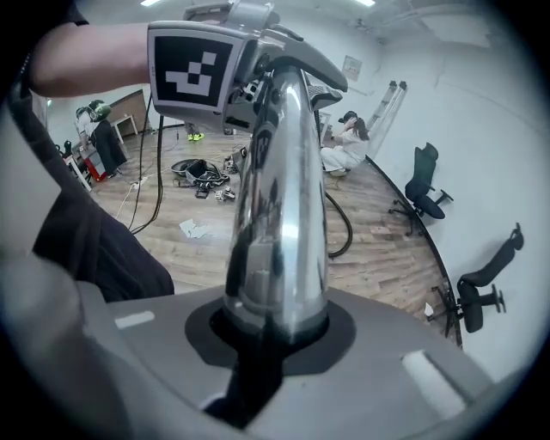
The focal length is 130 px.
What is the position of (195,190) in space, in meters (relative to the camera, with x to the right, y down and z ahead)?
(-0.861, -0.270, 1.272)

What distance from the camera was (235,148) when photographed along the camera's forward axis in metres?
2.017

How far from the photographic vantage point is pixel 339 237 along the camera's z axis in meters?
1.105

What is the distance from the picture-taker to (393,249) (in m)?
1.076

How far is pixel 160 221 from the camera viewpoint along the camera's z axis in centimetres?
97.4

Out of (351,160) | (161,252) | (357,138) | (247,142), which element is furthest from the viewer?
(247,142)

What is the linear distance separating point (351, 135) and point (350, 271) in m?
1.584

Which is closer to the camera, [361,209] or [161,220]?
[161,220]

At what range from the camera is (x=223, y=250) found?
912 millimetres

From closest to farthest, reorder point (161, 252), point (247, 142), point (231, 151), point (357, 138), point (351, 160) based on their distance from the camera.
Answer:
point (161, 252) < point (357, 138) < point (351, 160) < point (231, 151) < point (247, 142)

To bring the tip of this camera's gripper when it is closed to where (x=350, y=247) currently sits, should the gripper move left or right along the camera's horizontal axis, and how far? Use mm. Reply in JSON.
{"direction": "right", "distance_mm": 678}

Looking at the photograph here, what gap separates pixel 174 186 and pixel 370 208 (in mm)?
2423

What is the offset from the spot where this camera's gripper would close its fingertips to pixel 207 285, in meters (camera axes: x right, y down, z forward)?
(-0.433, 0.408, 0.629)

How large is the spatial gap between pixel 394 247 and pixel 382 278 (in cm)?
44.9

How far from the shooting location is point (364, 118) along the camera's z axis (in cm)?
238.8

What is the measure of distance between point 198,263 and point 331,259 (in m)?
0.998

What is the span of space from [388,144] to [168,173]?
385.8cm

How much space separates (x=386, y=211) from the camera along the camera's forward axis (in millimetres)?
1457

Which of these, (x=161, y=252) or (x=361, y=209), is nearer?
(x=161, y=252)

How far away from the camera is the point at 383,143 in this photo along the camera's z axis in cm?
206.3

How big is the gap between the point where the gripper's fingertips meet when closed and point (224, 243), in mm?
938

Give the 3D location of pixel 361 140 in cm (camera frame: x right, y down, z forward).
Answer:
(110.7, -95.9, 135.6)

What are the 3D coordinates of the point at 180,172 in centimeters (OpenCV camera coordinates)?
(-111.4, -50.4, 129.1)

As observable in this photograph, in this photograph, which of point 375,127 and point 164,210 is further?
point 375,127

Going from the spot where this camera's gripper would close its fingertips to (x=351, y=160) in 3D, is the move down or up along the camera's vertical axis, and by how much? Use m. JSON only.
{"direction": "up", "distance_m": 0.808}

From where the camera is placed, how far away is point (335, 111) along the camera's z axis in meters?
2.642

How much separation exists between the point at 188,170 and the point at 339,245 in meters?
1.731
